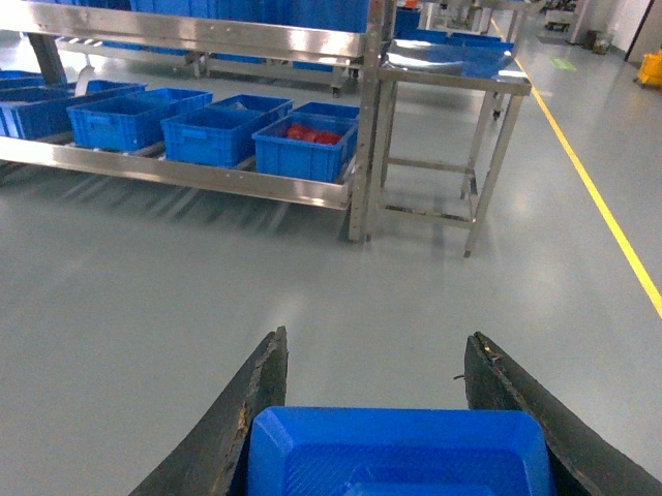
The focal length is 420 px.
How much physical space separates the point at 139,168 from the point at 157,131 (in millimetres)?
261

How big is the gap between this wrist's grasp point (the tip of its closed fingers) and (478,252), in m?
2.00

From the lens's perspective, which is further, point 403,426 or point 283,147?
point 283,147

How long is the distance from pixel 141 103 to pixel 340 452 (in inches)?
98.67

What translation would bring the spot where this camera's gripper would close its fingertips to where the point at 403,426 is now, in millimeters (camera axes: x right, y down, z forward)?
(1, 4, -35)

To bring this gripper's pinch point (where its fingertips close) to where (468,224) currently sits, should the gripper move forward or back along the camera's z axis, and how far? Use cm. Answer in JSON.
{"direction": "forward", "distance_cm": 174.3}

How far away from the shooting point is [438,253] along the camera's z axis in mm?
1964

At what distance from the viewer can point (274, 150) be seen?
166.2 cm

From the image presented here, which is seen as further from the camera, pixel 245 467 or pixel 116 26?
pixel 116 26

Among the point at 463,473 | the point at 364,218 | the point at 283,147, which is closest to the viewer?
the point at 463,473

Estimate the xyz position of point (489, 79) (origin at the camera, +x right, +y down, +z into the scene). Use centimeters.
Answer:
(53.1, -64.0, 148.1)

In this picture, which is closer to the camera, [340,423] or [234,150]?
[340,423]

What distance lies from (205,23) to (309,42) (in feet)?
1.17

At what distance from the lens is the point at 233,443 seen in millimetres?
62

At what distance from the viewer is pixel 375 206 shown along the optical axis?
6.221 feet

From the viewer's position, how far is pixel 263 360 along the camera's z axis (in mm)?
79

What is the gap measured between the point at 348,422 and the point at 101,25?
5.944 feet

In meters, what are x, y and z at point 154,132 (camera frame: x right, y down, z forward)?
(-0.856, -0.581, 1.922)

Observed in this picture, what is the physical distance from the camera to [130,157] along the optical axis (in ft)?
5.80

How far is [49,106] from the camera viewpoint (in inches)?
73.32

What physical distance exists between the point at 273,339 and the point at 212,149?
1.79m

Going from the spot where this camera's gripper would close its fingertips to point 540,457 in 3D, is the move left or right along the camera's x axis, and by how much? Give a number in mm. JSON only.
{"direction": "right", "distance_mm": 23}

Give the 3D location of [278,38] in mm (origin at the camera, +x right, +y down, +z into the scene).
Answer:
(-202, -723, 1367)

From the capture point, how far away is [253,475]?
0.07m

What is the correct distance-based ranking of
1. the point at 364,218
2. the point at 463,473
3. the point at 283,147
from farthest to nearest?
1. the point at 364,218
2. the point at 283,147
3. the point at 463,473

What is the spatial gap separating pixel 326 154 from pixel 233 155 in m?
0.42

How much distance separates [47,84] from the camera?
7.921 feet
